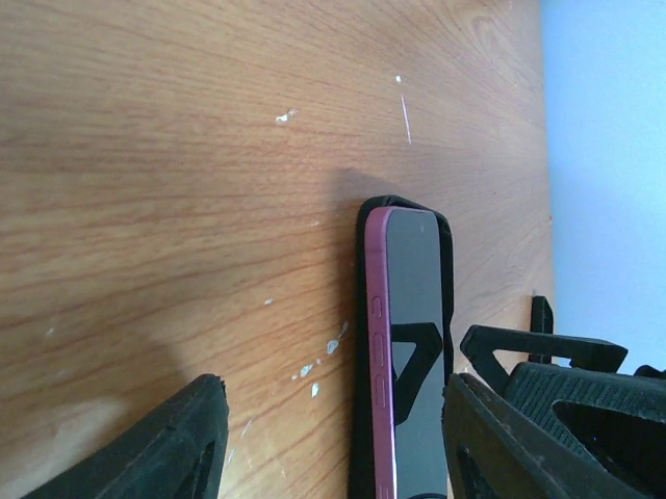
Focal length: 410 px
Question: 10 mm forward along the gripper axis — would that still leave it short of the black case at [361, 462]? Reply YES or NO.
Answer: YES

Question: Q: fingertip offset to the purple-edged phone in gripper frame? Reply in plain English.
Answer: 25 mm to the right, 7 mm up and 62 mm forward.

Question: How far to the side of the end effector does the black case at [361, 462] lie? Reply in plain English.
Answer: Approximately 10 mm to the right.

Question: Determine, in the wrist camera frame, whether the TCP must shift up or down to point straight at the black case at [361, 462]. Reply in plain English.
Answer: Move the hand down.

